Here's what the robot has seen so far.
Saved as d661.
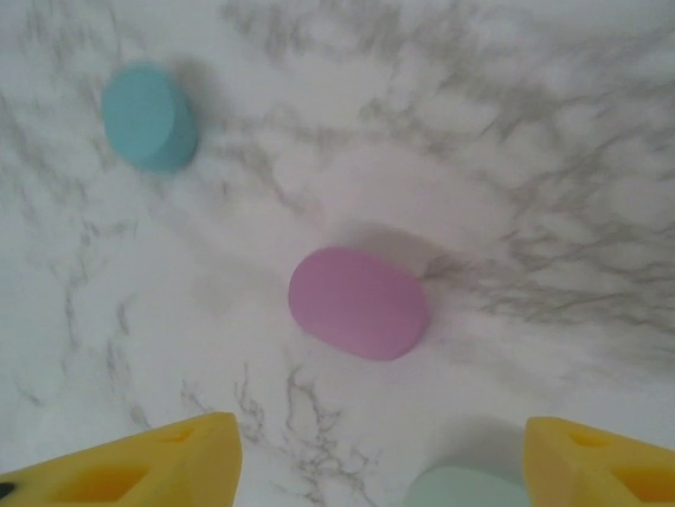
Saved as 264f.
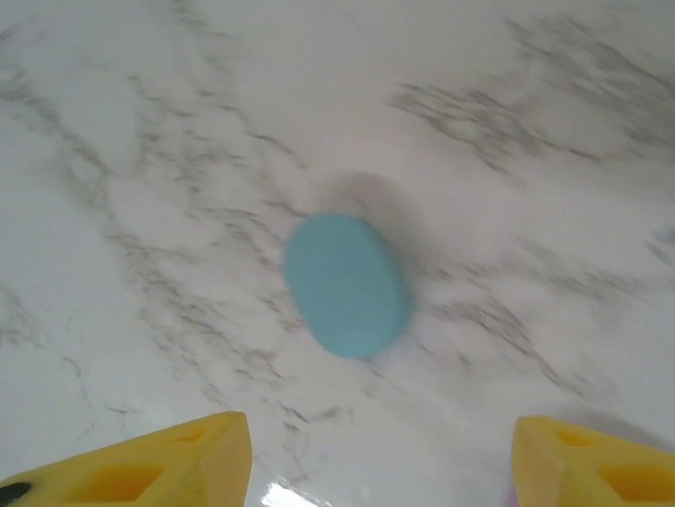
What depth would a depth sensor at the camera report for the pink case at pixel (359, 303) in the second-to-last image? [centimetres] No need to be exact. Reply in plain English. I'd estimate 19 cm.
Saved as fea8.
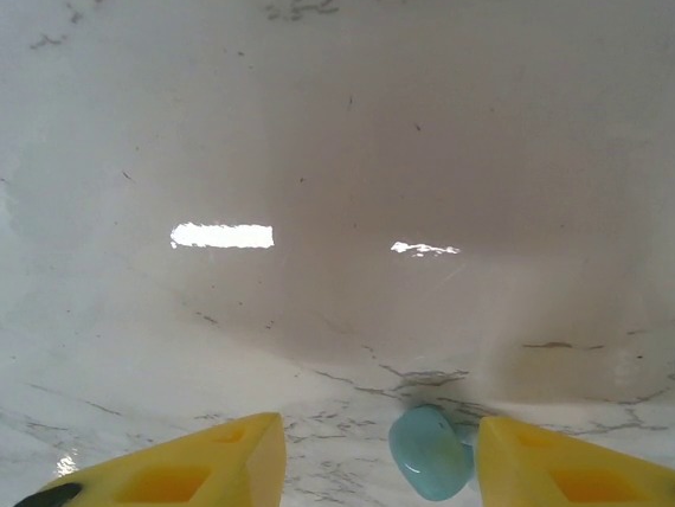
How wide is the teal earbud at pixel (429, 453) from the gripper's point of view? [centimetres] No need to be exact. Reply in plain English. Around 2 cm across.
